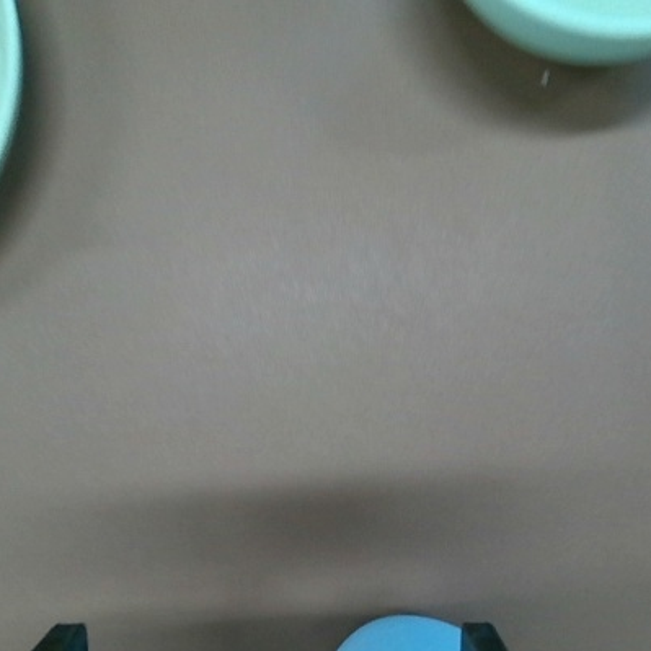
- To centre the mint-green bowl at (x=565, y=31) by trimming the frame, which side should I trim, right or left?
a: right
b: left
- b
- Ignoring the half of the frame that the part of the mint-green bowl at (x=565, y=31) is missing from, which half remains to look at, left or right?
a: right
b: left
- a
